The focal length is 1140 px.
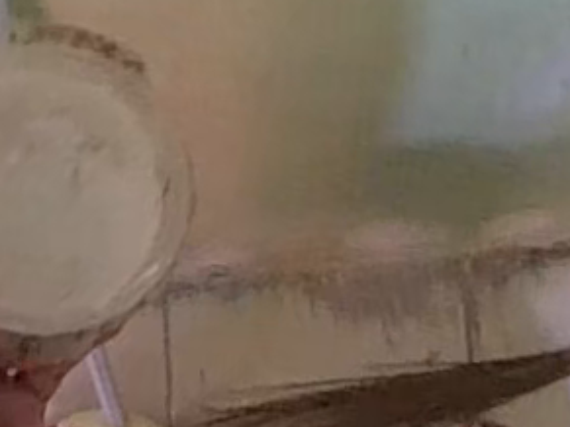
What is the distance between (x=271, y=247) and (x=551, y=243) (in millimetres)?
373

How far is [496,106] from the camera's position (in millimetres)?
883

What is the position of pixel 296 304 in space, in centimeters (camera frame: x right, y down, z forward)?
(1.6, 11.9, 149.1)

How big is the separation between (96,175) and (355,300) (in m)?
0.997

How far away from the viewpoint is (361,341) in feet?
4.962

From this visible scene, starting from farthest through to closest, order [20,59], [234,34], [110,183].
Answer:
[234,34], [110,183], [20,59]

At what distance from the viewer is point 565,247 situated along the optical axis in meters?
1.503

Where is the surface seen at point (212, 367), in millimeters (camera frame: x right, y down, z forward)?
(-92, 196, 1454)

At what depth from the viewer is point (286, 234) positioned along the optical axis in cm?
147.3

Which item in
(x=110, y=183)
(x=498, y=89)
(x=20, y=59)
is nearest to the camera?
(x=20, y=59)

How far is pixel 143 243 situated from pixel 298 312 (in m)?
0.994

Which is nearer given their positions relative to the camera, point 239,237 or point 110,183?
point 110,183

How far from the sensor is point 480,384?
5.010 feet

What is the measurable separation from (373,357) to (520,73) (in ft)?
2.475

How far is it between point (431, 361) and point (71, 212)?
3.457ft

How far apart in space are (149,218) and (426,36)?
0.298 m

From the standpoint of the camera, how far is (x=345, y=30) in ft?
2.375

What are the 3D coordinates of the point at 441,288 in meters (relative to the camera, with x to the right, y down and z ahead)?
(0.210, 0.101, 1.520)

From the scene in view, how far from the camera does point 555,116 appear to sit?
909 mm

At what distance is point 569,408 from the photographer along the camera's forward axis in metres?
1.505

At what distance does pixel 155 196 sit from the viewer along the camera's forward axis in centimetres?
51.0

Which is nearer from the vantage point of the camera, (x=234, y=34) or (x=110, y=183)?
(x=110, y=183)
